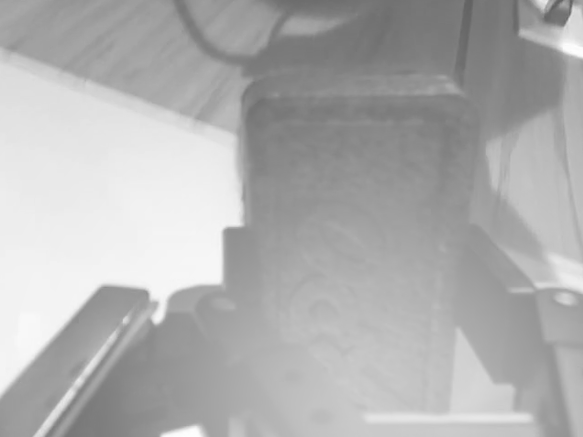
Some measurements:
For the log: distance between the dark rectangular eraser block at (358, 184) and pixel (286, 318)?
3.7 cm
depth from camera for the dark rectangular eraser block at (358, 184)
15.8 cm
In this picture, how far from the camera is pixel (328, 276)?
16.1 cm
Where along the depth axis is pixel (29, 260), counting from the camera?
36.4 cm
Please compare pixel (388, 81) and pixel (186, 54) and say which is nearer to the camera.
pixel (388, 81)
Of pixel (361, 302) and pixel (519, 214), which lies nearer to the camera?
pixel (361, 302)
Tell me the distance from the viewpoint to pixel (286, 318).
16.4 cm
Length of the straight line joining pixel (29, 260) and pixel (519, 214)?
35.5 cm
